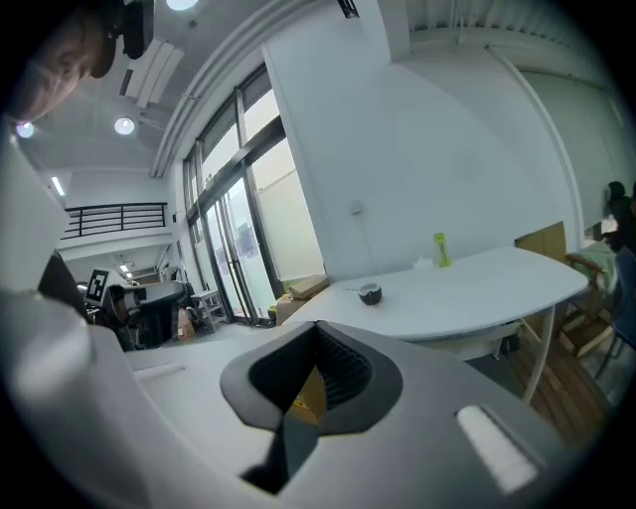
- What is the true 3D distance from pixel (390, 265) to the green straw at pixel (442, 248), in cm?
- 41.1 cm
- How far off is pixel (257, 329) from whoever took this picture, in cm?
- 231.3 cm
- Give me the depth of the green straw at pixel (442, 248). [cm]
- 66.8 cm
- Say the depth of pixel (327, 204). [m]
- 1.173 m
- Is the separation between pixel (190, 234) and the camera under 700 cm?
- yes
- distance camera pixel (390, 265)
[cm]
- 103.4 cm
